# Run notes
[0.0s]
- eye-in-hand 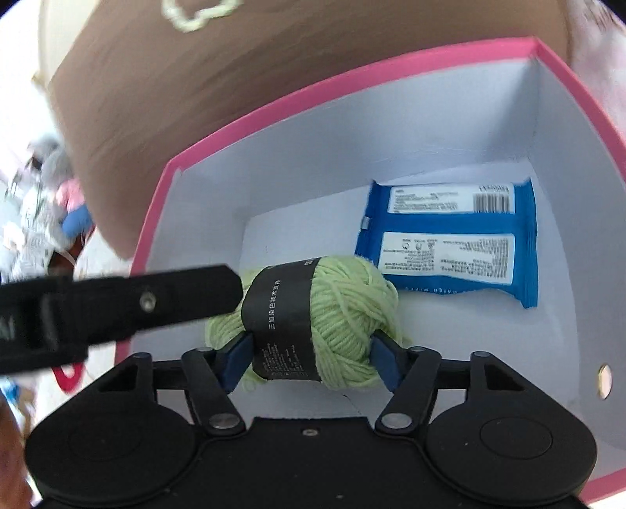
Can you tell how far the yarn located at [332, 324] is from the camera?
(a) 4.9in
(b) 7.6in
a

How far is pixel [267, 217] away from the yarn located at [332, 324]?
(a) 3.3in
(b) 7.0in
b

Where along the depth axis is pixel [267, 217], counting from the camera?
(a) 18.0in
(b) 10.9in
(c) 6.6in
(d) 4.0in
b

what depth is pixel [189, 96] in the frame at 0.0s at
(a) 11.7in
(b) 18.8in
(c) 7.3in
c

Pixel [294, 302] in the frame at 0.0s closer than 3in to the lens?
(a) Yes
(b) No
b

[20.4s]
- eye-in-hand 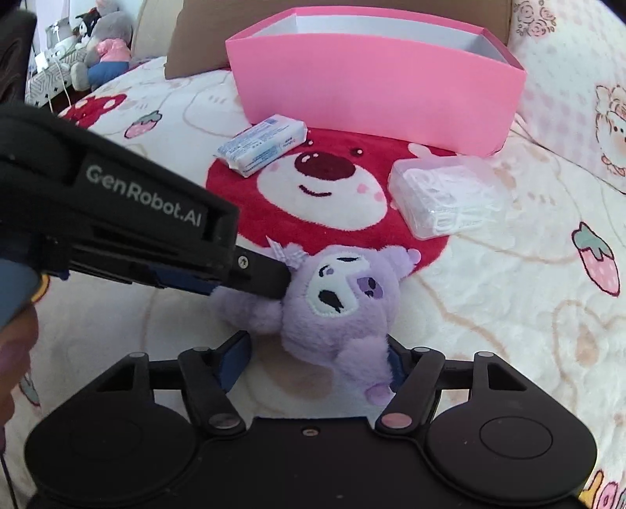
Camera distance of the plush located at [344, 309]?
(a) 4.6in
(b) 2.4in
a

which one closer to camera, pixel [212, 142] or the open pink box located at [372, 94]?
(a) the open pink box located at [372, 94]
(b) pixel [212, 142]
a

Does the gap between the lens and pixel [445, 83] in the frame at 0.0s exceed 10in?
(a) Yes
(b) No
b

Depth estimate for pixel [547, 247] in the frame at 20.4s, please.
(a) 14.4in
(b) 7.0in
b

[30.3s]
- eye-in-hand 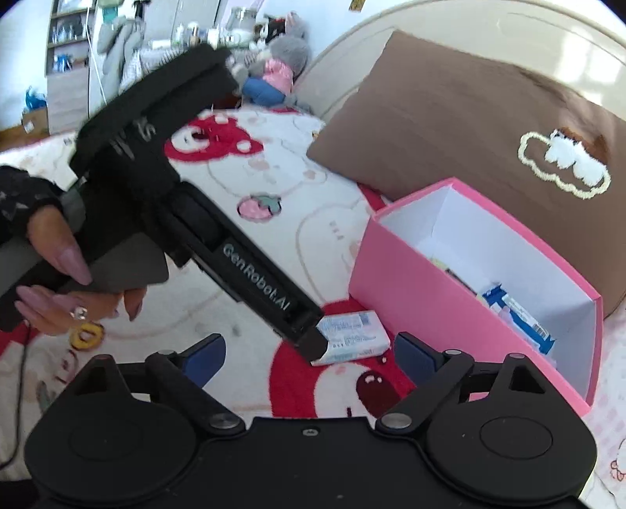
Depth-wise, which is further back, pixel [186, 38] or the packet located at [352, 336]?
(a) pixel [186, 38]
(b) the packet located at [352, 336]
a

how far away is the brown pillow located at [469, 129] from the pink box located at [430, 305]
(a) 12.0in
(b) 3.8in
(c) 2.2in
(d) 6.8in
a

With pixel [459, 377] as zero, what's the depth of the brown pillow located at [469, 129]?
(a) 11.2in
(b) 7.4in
a

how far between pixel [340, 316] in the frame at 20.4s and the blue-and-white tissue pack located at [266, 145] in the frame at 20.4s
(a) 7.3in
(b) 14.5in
a

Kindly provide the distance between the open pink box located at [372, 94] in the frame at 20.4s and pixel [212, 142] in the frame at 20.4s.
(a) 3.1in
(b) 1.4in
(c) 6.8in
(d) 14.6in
c

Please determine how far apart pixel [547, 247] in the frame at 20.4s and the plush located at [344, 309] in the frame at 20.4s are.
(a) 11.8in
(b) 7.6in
b

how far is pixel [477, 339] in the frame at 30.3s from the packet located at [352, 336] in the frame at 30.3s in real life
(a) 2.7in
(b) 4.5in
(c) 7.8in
b

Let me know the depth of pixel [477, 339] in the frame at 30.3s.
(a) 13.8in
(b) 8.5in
b

